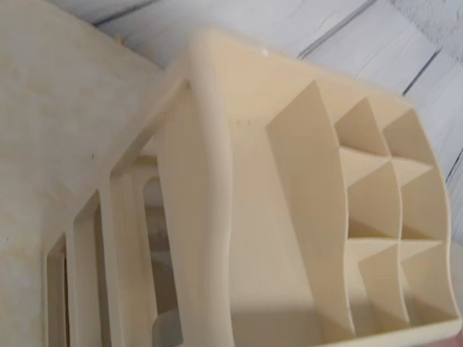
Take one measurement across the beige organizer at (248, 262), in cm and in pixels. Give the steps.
Actual size ≈ 33.7 cm
Edge pixels: (46, 258), (434, 156)
Apparent size = √((434 - 46)² + (258 - 156)²) = 401 px
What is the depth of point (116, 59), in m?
0.580
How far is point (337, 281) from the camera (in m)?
0.249
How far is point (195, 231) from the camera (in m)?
0.215
